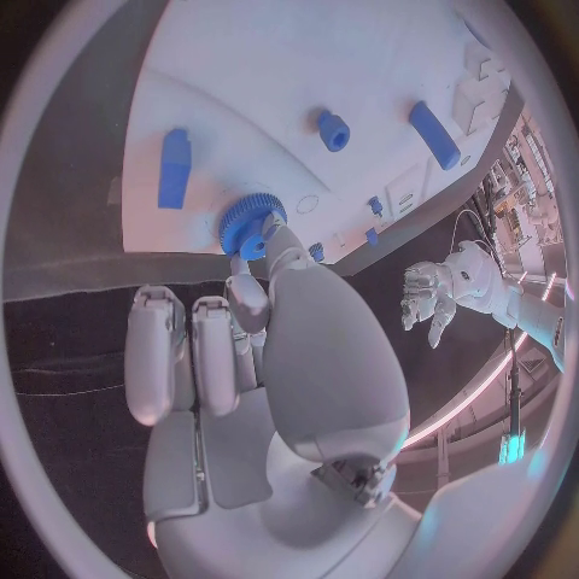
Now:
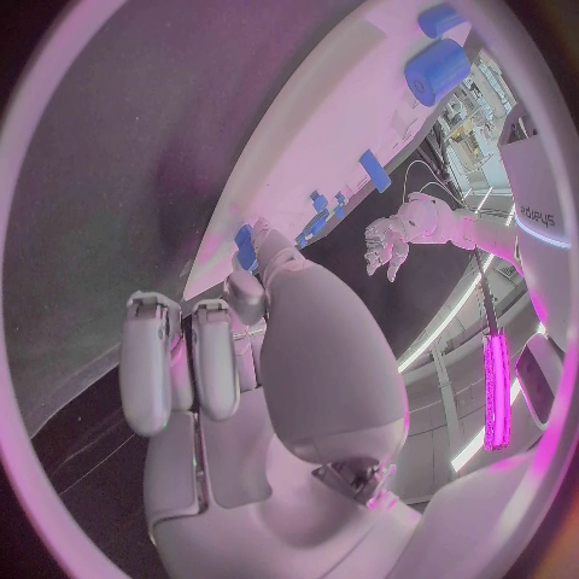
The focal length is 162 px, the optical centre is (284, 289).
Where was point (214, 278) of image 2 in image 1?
[165, 238]
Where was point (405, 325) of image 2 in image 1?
[419, 401]
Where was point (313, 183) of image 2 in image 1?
[316, 84]
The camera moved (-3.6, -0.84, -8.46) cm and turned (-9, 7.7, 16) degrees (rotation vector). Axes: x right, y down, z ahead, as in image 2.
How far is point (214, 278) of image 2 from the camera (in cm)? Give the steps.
Match in image 1: (165, 238)
Lens distortion: too large to triangulate
Depth ≈ 17.4 cm
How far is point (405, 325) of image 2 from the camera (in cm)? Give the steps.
Match in image 1: (419, 401)
Lens distortion: too large to triangulate
Depth ≈ 108.0 cm
